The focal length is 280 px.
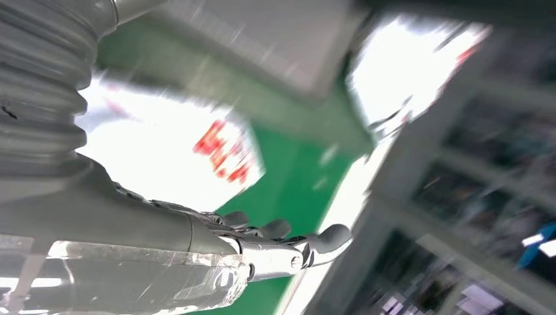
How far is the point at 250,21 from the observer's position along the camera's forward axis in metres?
0.300

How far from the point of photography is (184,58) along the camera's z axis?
30.7 cm

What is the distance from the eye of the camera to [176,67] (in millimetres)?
305

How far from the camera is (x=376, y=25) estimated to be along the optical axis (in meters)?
0.422

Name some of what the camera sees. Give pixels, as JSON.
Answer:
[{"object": "parcel", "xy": [164, 150]}]

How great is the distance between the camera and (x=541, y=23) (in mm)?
266

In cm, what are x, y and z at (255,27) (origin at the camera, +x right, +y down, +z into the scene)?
(-2.5, -14.5, 30.7)

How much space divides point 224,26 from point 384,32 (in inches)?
10.64

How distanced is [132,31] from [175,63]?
0.051m

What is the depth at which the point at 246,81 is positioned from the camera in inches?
14.64

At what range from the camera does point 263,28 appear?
0.314 meters

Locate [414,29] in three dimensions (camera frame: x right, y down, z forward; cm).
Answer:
(21.8, -21.1, 45.2)

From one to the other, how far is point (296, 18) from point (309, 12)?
23 millimetres

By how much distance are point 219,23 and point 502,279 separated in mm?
2300

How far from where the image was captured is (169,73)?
1.000 feet
